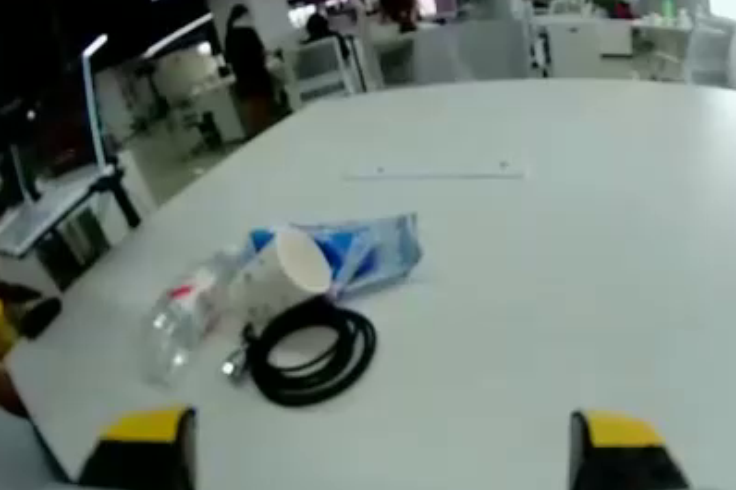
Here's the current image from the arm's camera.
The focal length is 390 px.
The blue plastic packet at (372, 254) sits 16 inches from the camera.
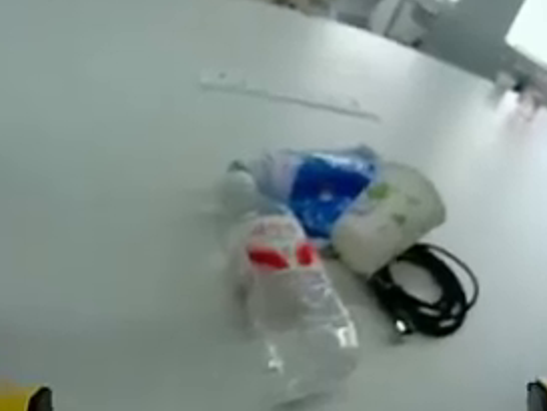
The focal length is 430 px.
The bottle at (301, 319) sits 10 inches from the camera.
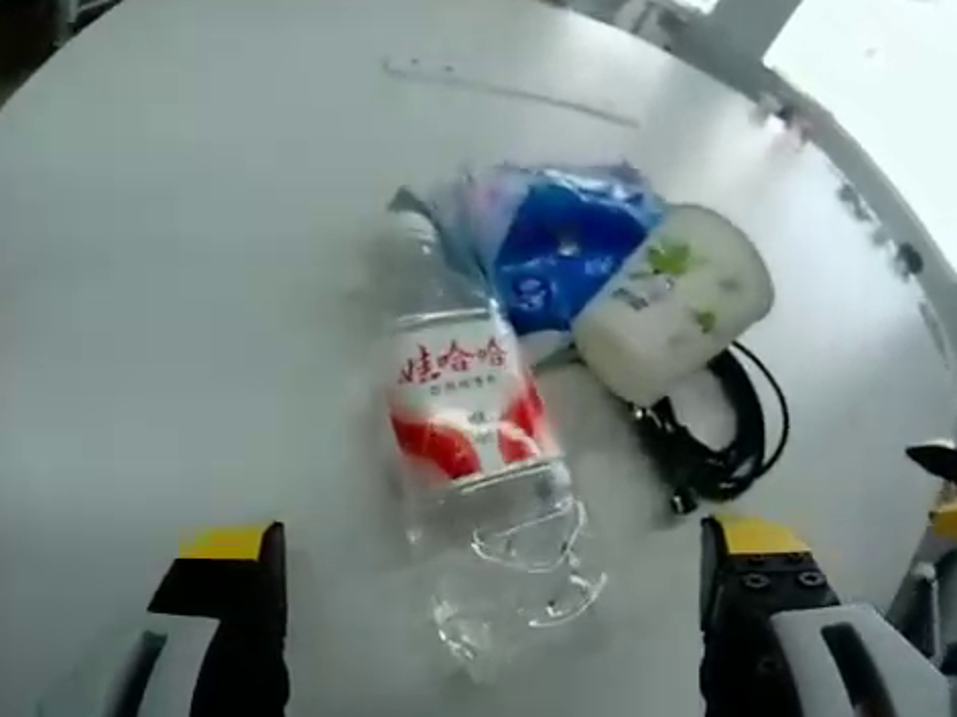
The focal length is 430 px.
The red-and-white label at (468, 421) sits 5 inches from the camera.
